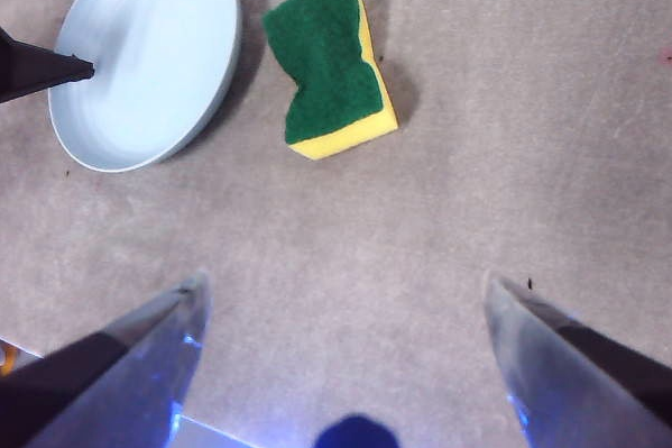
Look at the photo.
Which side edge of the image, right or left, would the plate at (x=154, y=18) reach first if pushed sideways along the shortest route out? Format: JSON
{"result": "left"}
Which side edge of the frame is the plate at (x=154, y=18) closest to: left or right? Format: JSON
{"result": "left"}
